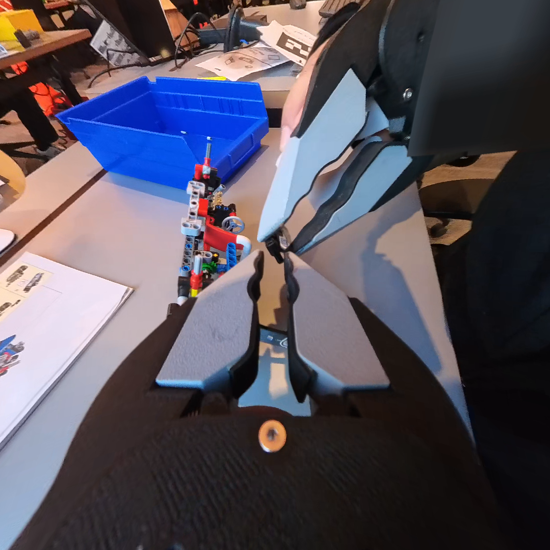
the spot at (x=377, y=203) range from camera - 155 millimetres
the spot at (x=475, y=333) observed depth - 202 millimetres
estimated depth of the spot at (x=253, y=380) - 77 millimetres
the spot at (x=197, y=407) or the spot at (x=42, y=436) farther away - the spot at (x=42, y=436)
